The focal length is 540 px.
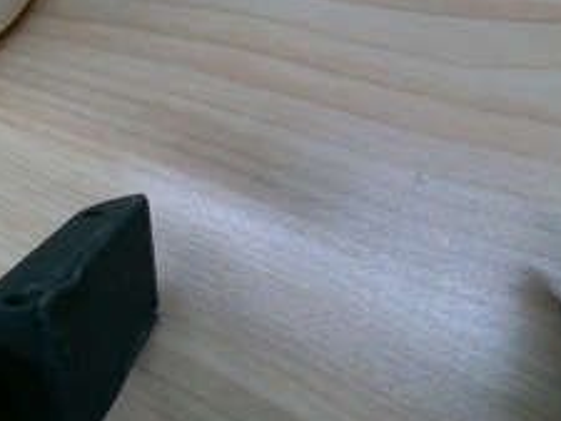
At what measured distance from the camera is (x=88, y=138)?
12.4cm

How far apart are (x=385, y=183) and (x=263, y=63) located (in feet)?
0.143

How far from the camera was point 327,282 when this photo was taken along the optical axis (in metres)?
0.106

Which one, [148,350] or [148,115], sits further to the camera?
[148,115]

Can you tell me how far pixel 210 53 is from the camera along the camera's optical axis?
0.135 metres

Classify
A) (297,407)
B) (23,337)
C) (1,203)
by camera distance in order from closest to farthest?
(23,337) < (297,407) < (1,203)

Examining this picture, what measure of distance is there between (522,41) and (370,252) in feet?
0.235

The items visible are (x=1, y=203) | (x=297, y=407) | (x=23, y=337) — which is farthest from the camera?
(x=1, y=203)

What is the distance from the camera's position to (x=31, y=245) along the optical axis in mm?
112

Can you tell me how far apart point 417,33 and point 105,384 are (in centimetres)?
10.8

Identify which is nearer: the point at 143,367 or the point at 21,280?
the point at 21,280

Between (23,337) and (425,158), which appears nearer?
(23,337)

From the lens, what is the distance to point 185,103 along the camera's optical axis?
128 mm

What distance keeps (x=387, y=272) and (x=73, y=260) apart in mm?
60

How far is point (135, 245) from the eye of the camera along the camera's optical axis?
0.282 ft

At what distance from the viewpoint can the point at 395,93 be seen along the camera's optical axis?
0.127 metres

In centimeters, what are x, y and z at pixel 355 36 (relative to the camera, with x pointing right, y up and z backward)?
(1.9, 4.4, -13.6)

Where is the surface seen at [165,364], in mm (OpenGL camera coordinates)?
(-21, -28, -100)

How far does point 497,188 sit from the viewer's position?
0.114 meters

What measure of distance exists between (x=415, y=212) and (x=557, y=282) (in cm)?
3.1

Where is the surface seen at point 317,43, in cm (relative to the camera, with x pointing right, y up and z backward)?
(1.0, 4.2, -13.5)

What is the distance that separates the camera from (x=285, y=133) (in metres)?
0.123
